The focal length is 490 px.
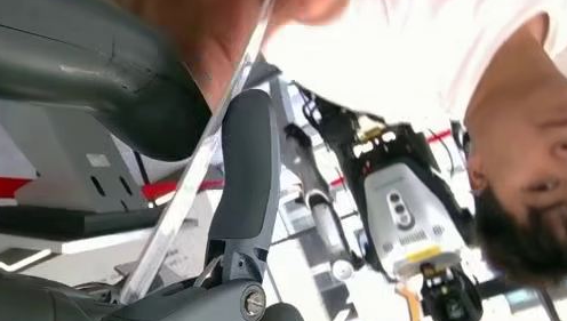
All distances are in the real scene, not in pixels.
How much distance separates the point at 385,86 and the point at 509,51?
0.171 metres

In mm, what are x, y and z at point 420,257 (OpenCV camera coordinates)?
(453, 332, 1743)

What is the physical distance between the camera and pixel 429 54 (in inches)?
27.80

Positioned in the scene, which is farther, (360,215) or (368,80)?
(360,215)

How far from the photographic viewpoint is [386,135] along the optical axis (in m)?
1.958

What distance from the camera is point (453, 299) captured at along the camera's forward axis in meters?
1.860

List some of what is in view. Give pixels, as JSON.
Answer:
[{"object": "card", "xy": [210, 138]}]

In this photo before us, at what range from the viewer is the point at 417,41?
69.7cm

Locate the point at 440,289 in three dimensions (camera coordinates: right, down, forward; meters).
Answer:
(0.559, 0.471, 1.863)

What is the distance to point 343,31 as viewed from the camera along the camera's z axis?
0.658 meters

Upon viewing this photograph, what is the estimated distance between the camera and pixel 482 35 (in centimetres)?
72.2

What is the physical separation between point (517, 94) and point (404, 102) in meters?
0.137

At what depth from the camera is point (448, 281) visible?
1.855 m

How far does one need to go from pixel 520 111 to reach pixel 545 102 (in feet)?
0.089

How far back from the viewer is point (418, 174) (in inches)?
70.82

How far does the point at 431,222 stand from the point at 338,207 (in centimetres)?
39.9
